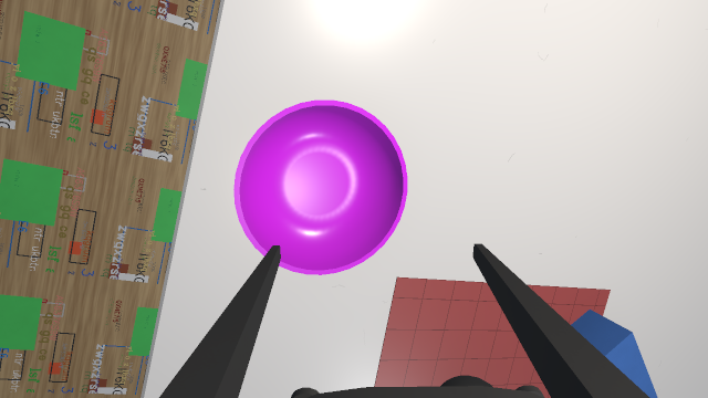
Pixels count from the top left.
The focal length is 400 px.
**How far laterally do the gripper fingers have to travel to be aligned with the bowl at (x=321, y=186)?**
About 2.8 cm to the left, I think.

**So if I just push forward from here, do I pass within 4 cm of the point at (x=450, y=249)? Yes or no?**
no

**closest to fingertips? the point at (x=334, y=385) / the point at (x=363, y=175)**
The answer is the point at (x=363, y=175).

